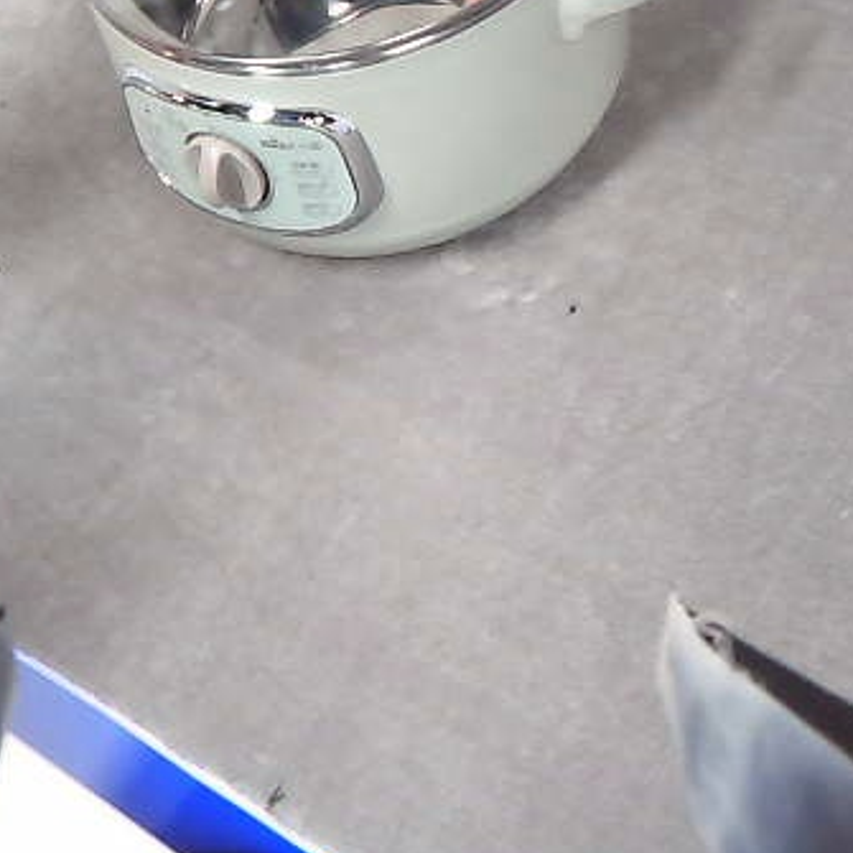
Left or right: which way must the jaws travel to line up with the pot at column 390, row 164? Right.
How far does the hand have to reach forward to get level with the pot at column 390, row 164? 36.6 cm.
